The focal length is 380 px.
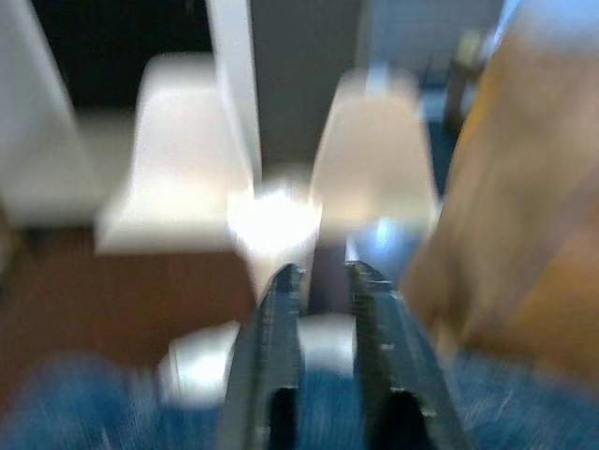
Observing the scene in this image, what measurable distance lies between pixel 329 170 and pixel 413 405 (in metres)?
0.912

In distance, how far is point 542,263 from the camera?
0.671ft

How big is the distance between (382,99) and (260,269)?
704 millimetres

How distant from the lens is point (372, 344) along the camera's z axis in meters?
0.077

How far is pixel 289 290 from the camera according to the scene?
0.304 ft

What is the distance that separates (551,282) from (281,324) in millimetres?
191

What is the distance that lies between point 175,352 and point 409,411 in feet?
1.306

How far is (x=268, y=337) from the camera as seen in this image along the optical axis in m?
0.076

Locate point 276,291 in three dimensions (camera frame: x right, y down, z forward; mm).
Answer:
(-6, 15, 92)

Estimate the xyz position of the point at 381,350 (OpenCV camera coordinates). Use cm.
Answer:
(1.5, 2.4, 7.3)

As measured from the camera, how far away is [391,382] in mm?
67

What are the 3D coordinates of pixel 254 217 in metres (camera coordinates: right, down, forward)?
(-0.049, -0.010, 0.385)

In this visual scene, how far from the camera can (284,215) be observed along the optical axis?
38.8 centimetres

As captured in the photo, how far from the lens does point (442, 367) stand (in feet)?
0.238

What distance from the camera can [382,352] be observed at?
73mm

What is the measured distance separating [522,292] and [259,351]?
203 mm

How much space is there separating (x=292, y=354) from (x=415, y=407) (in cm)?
2.3

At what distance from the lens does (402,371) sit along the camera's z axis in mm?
68
